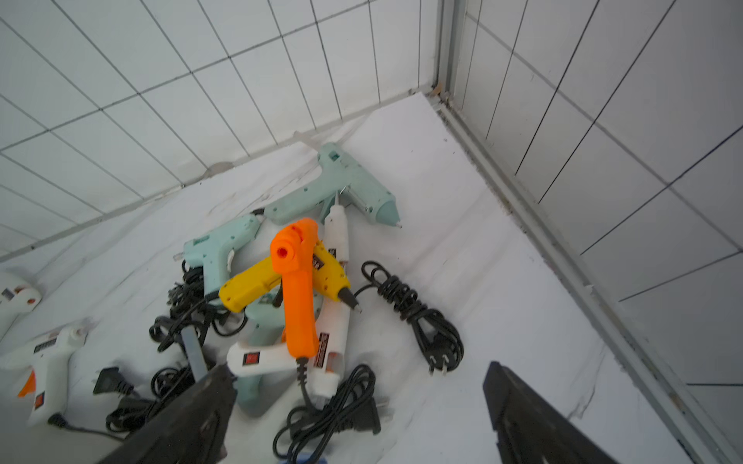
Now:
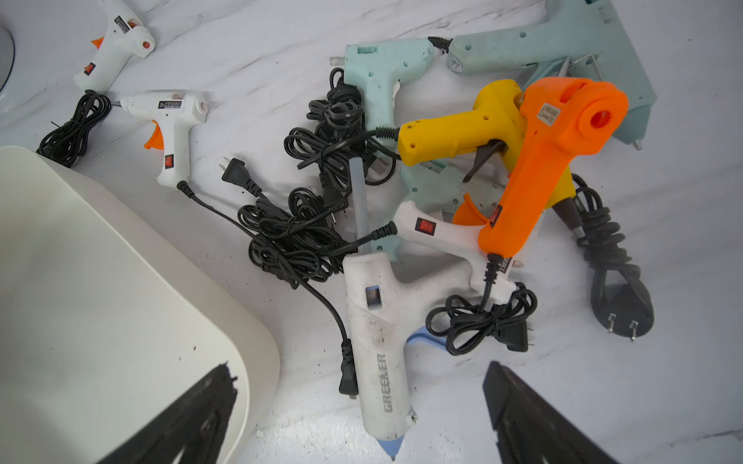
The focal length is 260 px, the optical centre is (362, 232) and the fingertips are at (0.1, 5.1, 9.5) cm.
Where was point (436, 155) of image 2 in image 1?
[252, 297]
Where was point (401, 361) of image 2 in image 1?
out of view
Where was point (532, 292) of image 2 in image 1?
[371, 369]
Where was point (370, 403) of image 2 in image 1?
out of view
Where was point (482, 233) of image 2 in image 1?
[288, 345]
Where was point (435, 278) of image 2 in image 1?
[281, 398]
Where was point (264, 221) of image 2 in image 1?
[126, 419]
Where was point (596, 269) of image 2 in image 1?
[411, 324]
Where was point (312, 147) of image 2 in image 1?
[167, 328]
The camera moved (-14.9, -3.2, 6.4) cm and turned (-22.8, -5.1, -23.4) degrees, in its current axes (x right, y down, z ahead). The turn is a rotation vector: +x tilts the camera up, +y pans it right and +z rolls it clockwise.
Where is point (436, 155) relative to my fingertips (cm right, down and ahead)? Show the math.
Same point in image 1: (252, 297)
Lens distortion: small
With the camera's turn undone = (252, 297) rotated by (22.8, 5.1, 23.4) degrees = (281, 151)
Parallax in x = 281 - 436 = -155 px
Pixels from centre = 281 - 362 = -81 px
Depth = (focal length · move right - pixels from centre · move ahead) / parallax = (260 · (-14.9) - (-81) · 6.4) / (-155) = (-3874 - (-518.4)) / (-155) = -3355.6 / (-155) = 21.6 cm
Right of the camera ≈ 6.2 cm
Down from the camera ≈ -6.0 cm
Offset = (right, down, depth) - fingertips = (6.2, -6.0, 21.6) - (0.1, 5.1, 9.5) = (6.1, -11.1, 12.1) cm
Between the fingers? no
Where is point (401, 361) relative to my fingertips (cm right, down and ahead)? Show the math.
Same point in image 1: out of view, so can't triangulate
Depth ≈ 21.4 cm
Right of the camera ≈ 3.3 cm
Down from the camera ≈ 9.9 cm
Offset = (right, down, depth) - fingertips = (3.3, 9.9, 21.4) - (0.1, 5.1, 9.5) = (3.2, 4.8, 11.9) cm
Between the fingers? no
